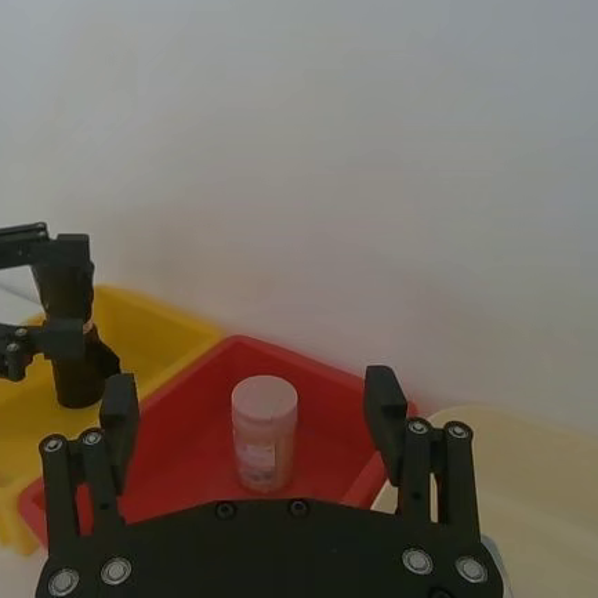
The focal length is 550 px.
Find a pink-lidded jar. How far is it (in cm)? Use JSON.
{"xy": [264, 398], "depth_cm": 40.5}
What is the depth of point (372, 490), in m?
0.348
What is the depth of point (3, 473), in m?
0.449
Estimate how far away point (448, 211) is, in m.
0.373
